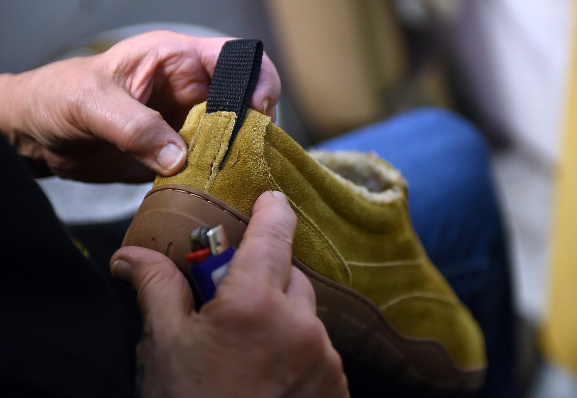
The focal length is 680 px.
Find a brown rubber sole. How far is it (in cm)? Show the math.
Position in the image: (336, 306)
Edge pixels: (145, 199), (468, 395)
Size in the image = sqrt((468 - 145)**2 + (395 - 199)**2) = 378 px
Real size ~ 23.0 cm
Depth = focal length * real size / size in the image = 680 * 23.0 / 378 = 41.4 cm
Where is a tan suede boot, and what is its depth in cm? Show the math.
Position in the image: (328, 247)
Edge pixels: (180, 132), (484, 368)
Size in the image = sqrt((484 - 180)**2 + (368 - 132)**2) = 385 px
Real size ~ 23.0 cm
Depth = focal length * real size / size in the image = 680 * 23.0 / 385 = 40.6 cm
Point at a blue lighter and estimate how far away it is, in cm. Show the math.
Position in the image: (208, 259)
Edge pixels: (204, 302), (211, 227)
Size in the image = sqrt((211 - 204)**2 + (302 - 227)**2) = 75 px
Real size ~ 3.7 cm
Depth = focal length * real size / size in the image = 680 * 3.7 / 75 = 33.5 cm
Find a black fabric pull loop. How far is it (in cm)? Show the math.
Position in the image: (235, 81)
Edge pixels: (220, 166), (244, 39)
Size in the image = sqrt((244 - 220)**2 + (166 - 39)**2) = 129 px
Real size ~ 7.1 cm
Depth = focal length * real size / size in the image = 680 * 7.1 / 129 = 37.4 cm
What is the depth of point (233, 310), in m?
0.326
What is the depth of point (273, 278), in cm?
33.9
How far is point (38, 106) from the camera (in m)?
0.419
